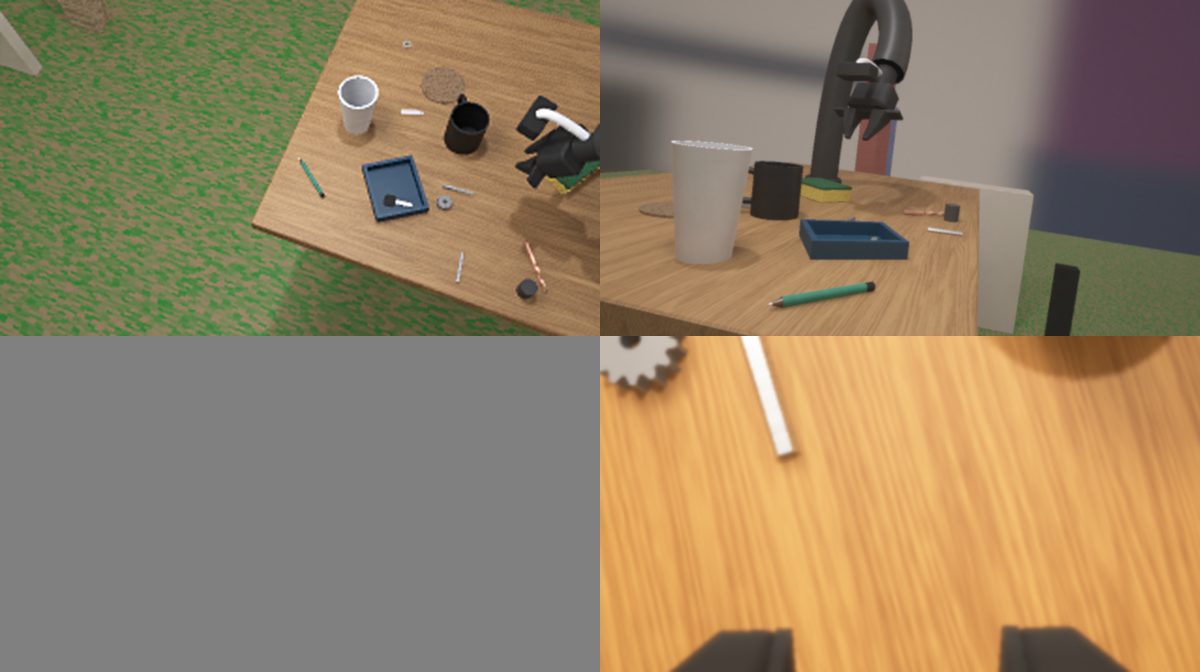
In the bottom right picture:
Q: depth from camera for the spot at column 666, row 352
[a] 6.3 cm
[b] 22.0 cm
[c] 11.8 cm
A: b
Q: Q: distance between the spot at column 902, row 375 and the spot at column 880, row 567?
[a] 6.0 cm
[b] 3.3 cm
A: a
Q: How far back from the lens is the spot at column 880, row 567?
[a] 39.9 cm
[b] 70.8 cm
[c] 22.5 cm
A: c
